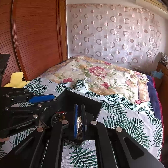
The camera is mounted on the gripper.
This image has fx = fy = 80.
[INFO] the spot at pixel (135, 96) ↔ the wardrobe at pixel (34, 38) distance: 1272 millimetres.
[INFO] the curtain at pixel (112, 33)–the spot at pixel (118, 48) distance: 384 millimetres.
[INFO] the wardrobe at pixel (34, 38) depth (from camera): 695 millimetres.
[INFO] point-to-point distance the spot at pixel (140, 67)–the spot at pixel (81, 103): 1990 millimetres.
